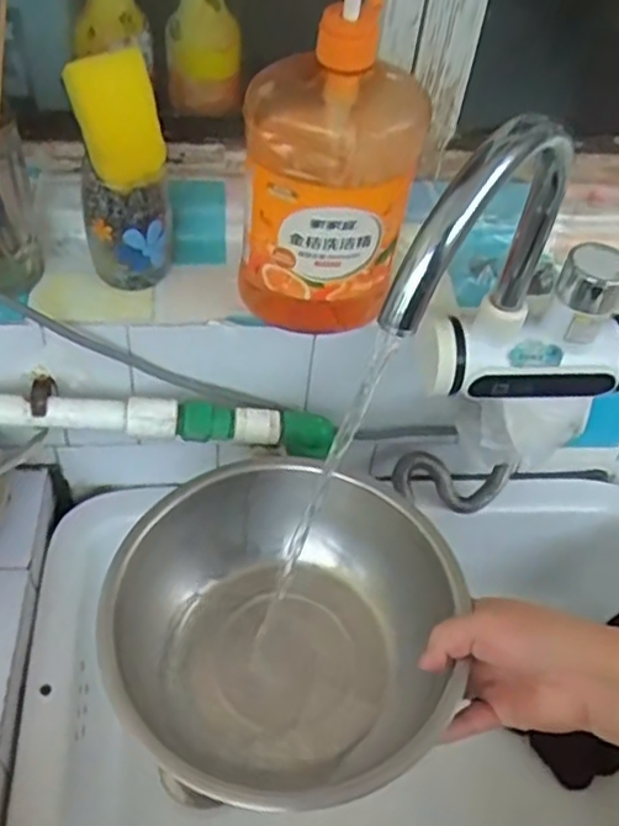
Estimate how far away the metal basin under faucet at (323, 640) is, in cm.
53.8
